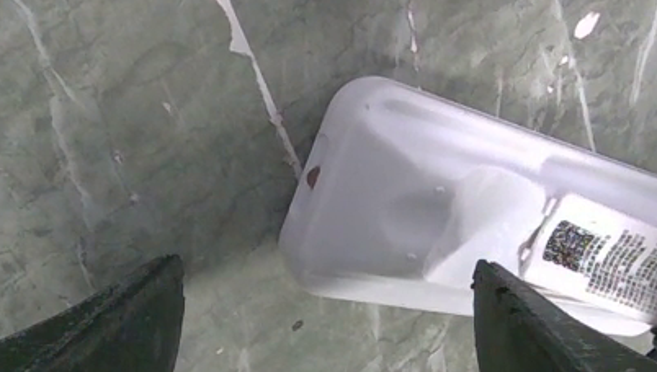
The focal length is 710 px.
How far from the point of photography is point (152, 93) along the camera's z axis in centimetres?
13.7

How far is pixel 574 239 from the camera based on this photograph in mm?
167

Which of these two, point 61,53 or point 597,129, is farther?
point 597,129

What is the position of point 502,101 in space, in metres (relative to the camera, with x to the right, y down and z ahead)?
(0.044, -0.021, 0.176)

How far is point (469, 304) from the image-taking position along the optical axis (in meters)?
0.17

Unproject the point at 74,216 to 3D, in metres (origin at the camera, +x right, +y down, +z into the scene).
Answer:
(-0.050, 0.006, 0.140)

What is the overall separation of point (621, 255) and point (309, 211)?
81mm

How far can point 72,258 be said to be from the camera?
0.469 feet

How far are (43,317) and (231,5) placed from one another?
73mm

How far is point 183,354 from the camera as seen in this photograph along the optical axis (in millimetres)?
163

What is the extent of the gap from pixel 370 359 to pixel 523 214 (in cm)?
6.0

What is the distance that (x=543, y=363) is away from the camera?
3.68 inches

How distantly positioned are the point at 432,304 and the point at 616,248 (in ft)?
0.16

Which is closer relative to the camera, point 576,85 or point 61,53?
point 61,53

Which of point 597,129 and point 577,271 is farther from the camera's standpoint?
point 597,129

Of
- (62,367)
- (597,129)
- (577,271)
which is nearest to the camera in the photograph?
(62,367)

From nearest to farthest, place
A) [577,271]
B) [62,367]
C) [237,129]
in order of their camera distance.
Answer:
[62,367], [237,129], [577,271]

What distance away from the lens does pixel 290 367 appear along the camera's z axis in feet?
0.58

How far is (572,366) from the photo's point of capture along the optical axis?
0.286ft

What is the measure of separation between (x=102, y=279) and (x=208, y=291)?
24mm

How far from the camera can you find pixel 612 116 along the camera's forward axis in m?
0.19

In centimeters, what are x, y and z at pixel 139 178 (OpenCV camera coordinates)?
(-3.8, -0.1, 14.3)

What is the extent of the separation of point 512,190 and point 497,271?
1.23 inches
